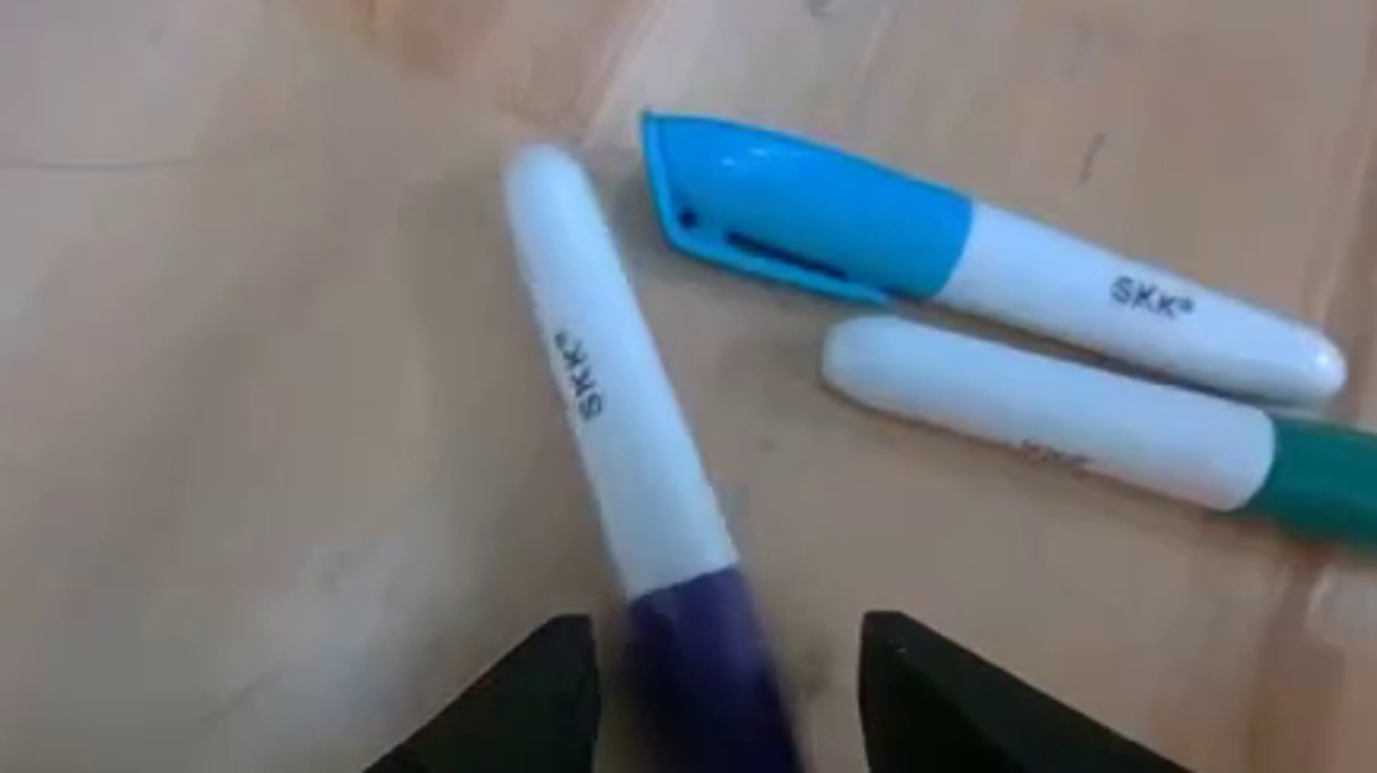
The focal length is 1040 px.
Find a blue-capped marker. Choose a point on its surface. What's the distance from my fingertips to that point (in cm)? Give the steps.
Where the fingertips would meet: at (743, 671), depth ≈ 10.9 cm
Blue-capped marker: at (790, 211), depth ≈ 11.3 cm
Forward = object depth − fingertip depth = 11.3 − 10.9 = 0.4 cm
Right of the fingertips ≈ 0.6 cm
Down from the fingertips ≈ -5.0 cm
Distance = √(forward² + right² + down²) = √(0.4² + 0.6² + (-5.0)²) = 5.1 cm
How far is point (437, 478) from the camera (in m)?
0.111
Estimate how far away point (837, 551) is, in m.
0.117
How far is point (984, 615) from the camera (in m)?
0.118
